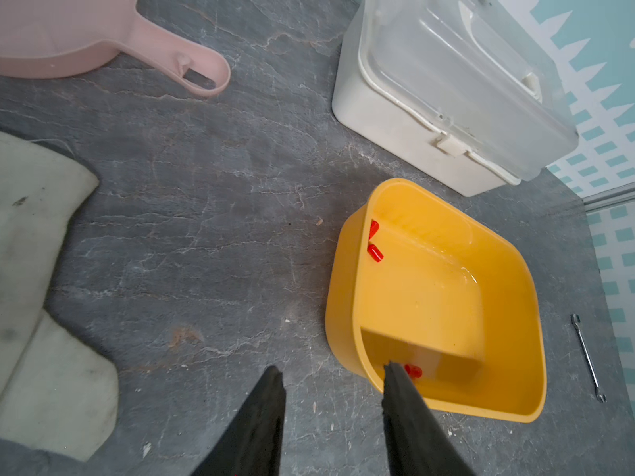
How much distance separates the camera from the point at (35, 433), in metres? 0.139 m.
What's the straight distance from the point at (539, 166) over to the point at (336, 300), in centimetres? 29.0 cm.
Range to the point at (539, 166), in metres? 0.299 m.
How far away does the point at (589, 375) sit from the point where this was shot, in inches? 17.4 in.
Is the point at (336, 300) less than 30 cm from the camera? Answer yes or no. Yes.
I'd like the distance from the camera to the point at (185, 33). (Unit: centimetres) 23.8 cm.
